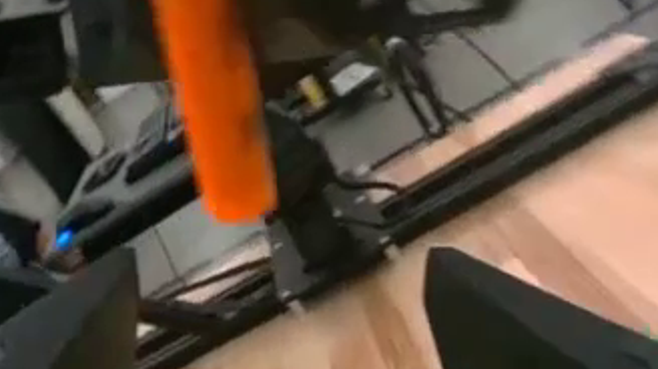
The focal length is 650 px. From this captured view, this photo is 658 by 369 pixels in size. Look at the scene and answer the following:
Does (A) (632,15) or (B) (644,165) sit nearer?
(B) (644,165)

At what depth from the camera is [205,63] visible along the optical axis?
139 mm

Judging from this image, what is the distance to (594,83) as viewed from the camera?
27.52 inches

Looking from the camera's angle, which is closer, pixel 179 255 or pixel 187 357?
pixel 187 357

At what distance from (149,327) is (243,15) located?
0.647m

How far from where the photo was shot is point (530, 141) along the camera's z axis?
0.670 metres

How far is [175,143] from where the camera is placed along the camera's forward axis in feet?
3.770

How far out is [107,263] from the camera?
97mm

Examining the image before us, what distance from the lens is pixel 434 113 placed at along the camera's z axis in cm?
159.7

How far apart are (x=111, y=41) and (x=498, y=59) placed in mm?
3220

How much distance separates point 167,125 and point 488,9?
1.088 meters

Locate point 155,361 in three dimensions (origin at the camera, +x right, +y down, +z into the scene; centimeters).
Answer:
(-18.2, 18.6, 66.7)

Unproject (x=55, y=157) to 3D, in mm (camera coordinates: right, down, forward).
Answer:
(-1748, -170, 3940)

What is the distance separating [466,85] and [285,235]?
257.9 centimetres

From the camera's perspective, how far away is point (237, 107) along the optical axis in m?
0.147

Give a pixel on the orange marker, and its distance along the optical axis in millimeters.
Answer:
[185, 15], 133 millimeters

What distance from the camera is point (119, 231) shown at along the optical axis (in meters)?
1.060
